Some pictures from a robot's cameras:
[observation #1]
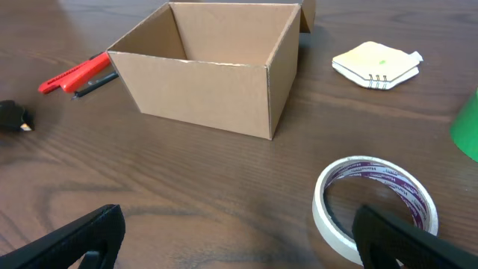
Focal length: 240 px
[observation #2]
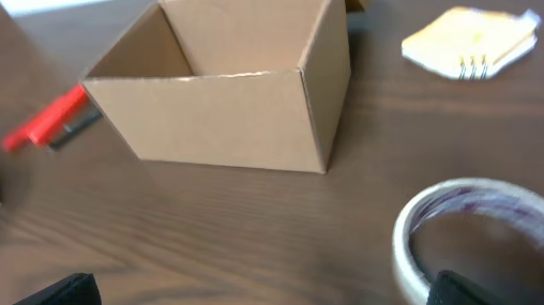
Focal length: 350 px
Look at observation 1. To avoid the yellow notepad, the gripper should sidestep left.
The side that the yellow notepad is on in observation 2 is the right.
